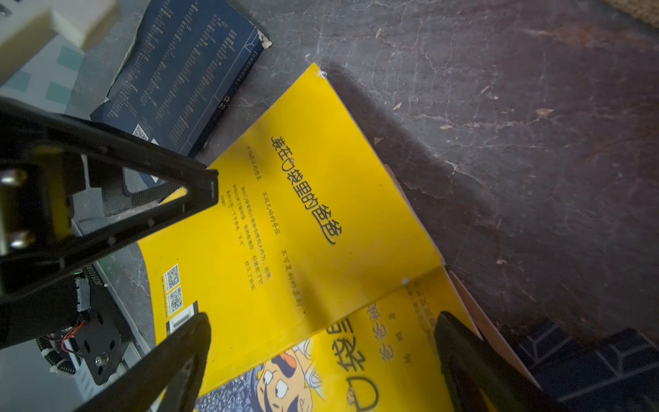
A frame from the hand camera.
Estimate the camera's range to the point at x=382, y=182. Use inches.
4.7 inches.
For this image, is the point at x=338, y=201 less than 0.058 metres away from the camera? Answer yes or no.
No.
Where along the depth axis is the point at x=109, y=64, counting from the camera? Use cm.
31.2 centimetres.
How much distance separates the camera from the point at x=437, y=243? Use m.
0.141 metres.
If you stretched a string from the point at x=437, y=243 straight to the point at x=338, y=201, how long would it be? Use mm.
67 millimetres.
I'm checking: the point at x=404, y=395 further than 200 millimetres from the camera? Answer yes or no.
No.
